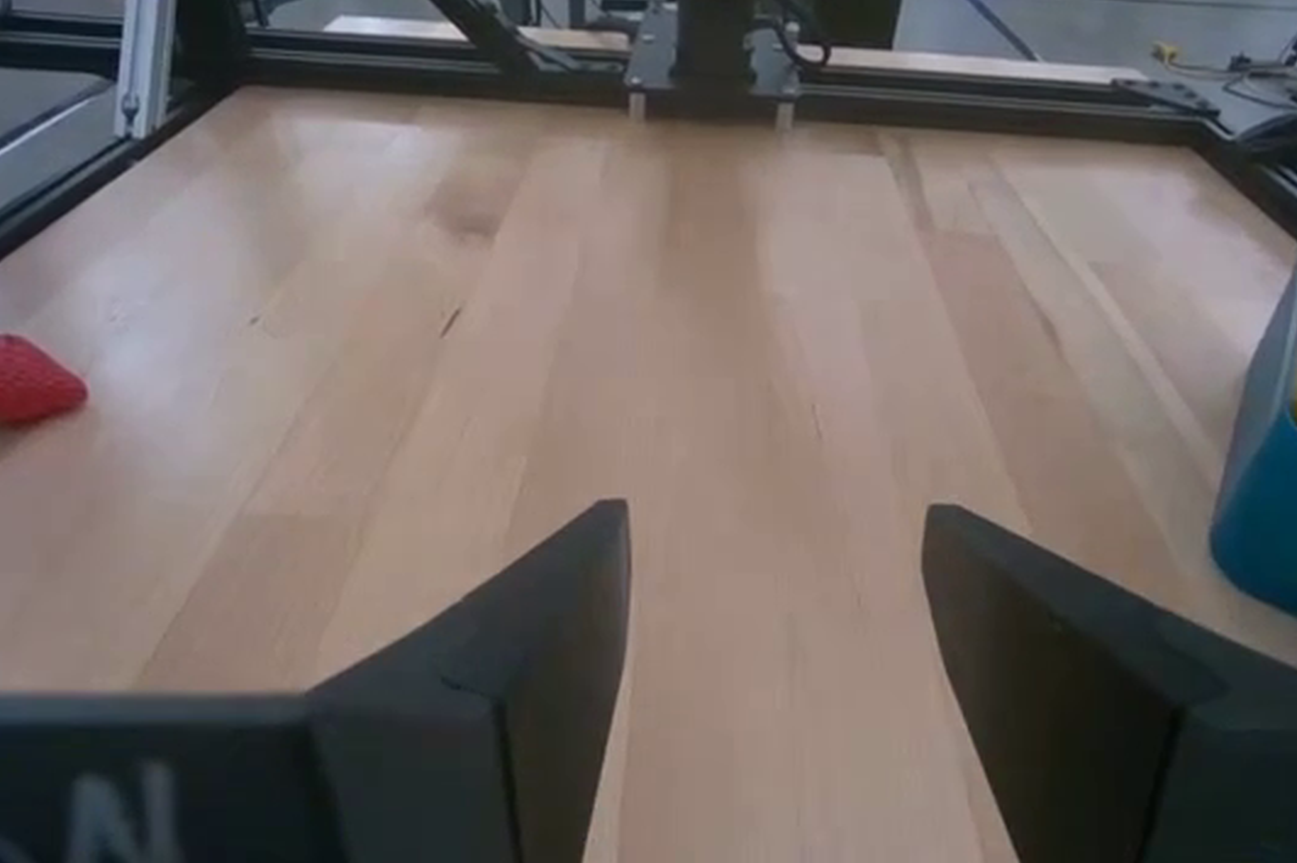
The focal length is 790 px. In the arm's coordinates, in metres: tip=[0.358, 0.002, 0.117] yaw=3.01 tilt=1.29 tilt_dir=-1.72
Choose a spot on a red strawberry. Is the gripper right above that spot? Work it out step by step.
Red strawberry: at (15, 388)
Spot straight below the gripper: below the image
Error right in the image ≈ -0.257 m
Error up in the image ≈ 0.165 m
Image right, in the arm's axes = (cos(yaw), sin(yaw)) = (cos(3.01), sin(3.01)) = (-0.991, 0.131)
Image up, in the arm's axes = (-sin(yaw), cos(yaw)) = (-0.131, -0.991)
Move = error right × image right + error up × image up = -0.257 × (-0.991, 0.131) + 0.165 × (-0.131, -0.991) = (0.233, -0.197) m
New position = tip + move = (0.358, 0.002) + (0.233, -0.197) = (0.591, -0.195) m
Distance to move = √(0.233² + (-0.197)²) = 0.305 m
Lined up (within 0.02 m)? 0.305 ≥ 0.02, so no
